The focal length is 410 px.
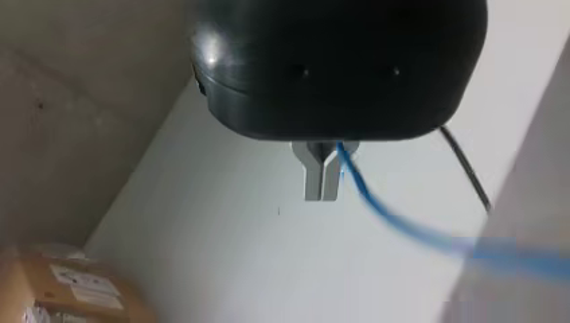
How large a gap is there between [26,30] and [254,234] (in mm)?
1378

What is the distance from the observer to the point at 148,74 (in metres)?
2.092

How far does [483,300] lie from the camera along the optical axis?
0.589 feet

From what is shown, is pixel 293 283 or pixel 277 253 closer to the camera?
pixel 293 283

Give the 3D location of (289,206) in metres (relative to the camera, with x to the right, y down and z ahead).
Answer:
(0.000, 0.096, 1.208)

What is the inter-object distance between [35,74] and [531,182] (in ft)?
6.739

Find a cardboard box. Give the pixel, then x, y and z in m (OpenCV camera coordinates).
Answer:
(69,288), at (-0.638, 0.331, 1.188)

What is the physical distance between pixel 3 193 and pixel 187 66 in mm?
1054

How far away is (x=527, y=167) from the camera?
196 millimetres

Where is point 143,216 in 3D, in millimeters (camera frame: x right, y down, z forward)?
(-621, 177, 1737)

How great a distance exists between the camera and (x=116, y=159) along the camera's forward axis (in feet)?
6.739

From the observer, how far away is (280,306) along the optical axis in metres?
1.046

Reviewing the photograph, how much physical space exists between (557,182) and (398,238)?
2.427 ft

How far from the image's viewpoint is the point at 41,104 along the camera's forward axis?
1813 millimetres

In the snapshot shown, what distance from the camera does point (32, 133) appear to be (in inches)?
70.96

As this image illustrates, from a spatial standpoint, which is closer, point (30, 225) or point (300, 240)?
point (300, 240)

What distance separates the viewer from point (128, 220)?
1801 mm

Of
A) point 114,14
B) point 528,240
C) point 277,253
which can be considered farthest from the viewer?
point 114,14
